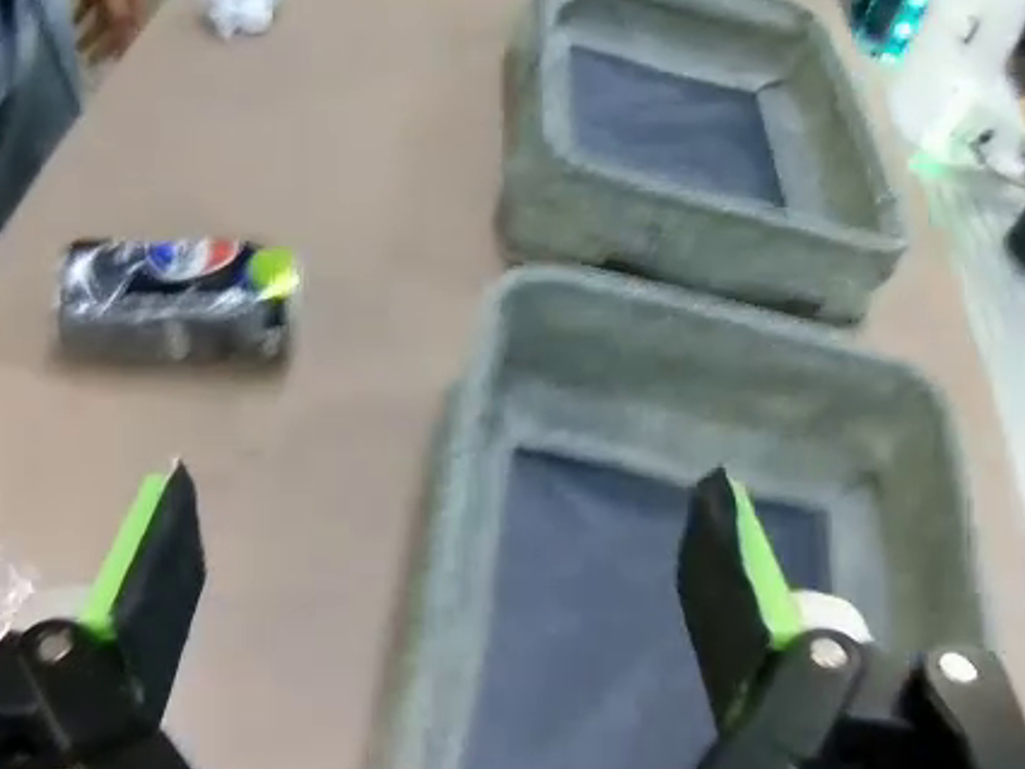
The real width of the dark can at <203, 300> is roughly 2.2 in.
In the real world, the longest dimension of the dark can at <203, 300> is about 4.2 in.
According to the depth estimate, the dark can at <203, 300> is 14.9 in from the camera.
